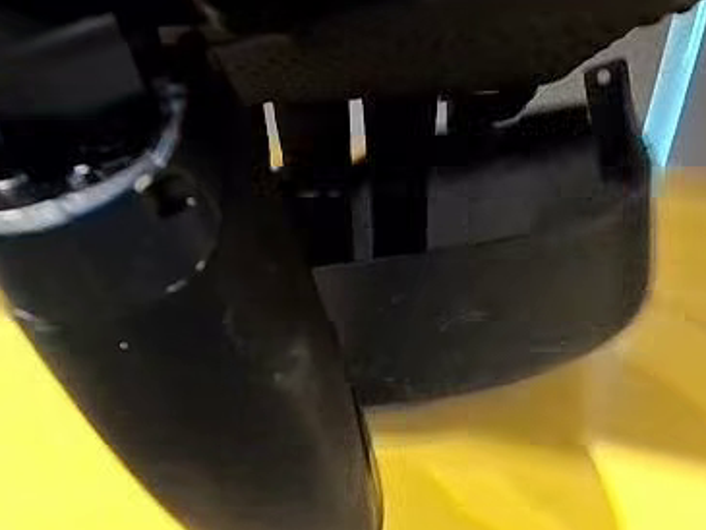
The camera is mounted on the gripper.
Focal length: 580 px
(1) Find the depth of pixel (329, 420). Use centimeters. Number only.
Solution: 7.1
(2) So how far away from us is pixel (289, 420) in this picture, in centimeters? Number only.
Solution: 6.6
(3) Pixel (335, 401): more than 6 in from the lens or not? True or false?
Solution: false
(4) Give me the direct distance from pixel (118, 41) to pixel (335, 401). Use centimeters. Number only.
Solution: 4.5
